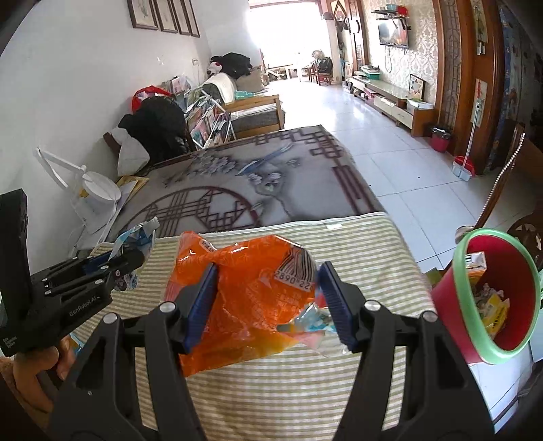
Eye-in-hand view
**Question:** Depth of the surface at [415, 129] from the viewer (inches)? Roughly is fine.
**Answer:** 73 in

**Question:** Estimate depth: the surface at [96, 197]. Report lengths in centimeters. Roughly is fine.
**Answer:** 48 cm

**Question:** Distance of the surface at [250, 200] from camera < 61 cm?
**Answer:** yep

